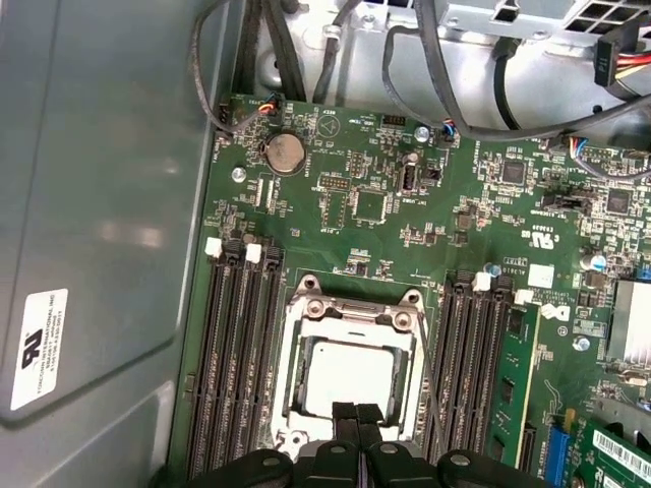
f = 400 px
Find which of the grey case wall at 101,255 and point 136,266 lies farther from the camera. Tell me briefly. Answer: Point 136,266, by depth.
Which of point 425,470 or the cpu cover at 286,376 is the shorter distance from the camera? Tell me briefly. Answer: Looks like point 425,470.
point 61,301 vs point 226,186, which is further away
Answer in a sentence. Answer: That's point 226,186.
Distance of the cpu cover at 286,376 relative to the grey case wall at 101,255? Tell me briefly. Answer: ~119 mm
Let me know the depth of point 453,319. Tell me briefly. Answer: Somewhere near 211 mm.
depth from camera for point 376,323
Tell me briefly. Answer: 209 mm from the camera.
